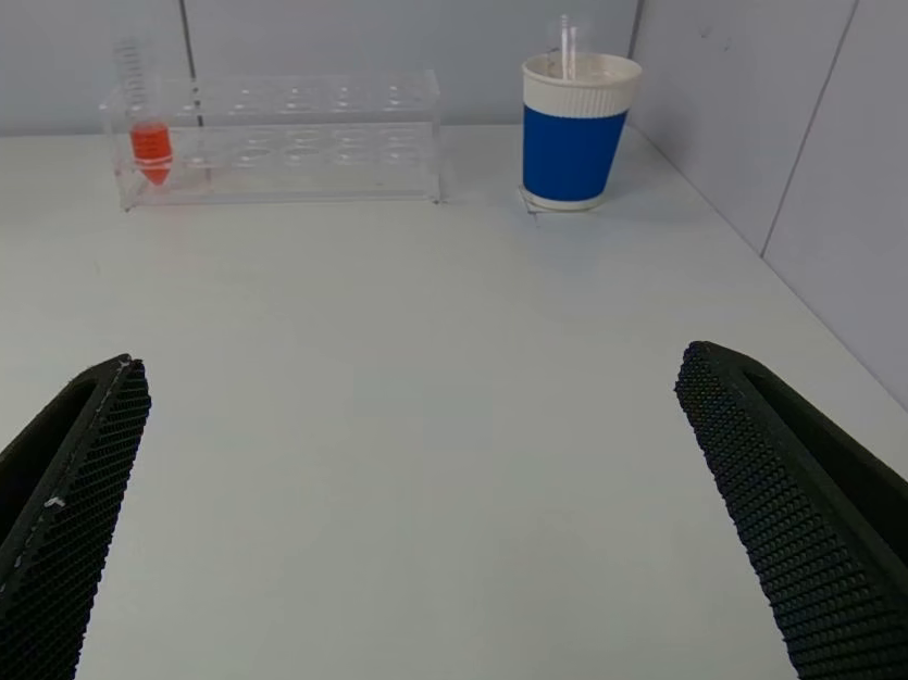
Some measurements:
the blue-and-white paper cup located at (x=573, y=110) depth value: 45 centimetres.
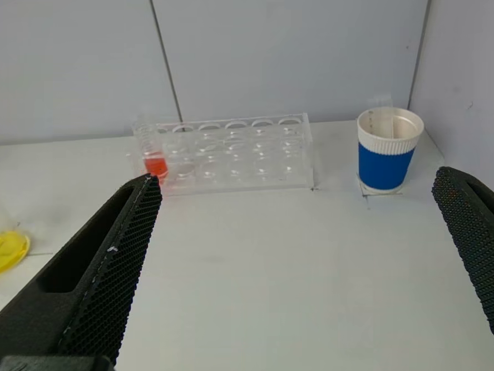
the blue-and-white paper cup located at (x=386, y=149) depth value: 42 centimetres.
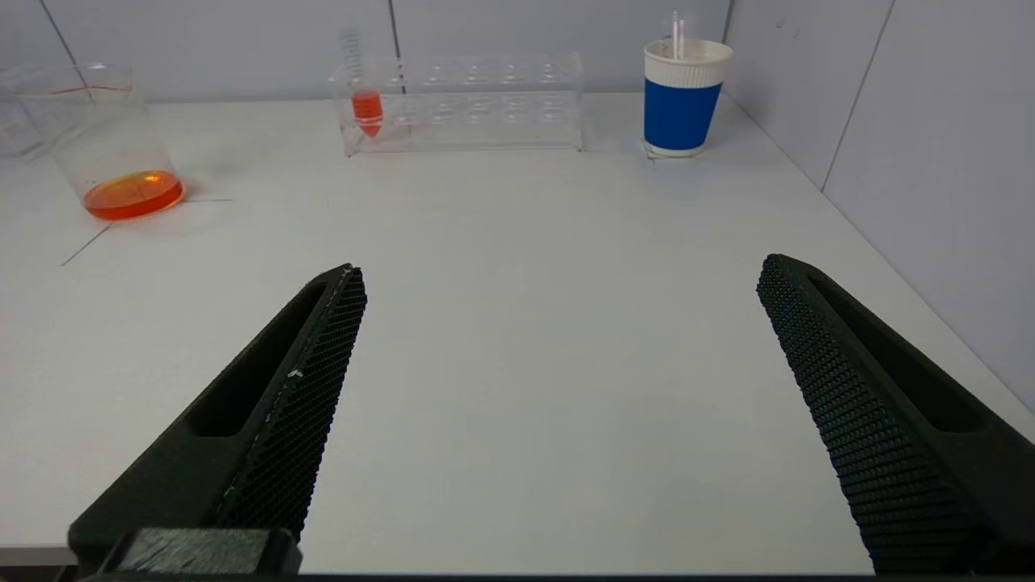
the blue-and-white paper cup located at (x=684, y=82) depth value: 45 centimetres.
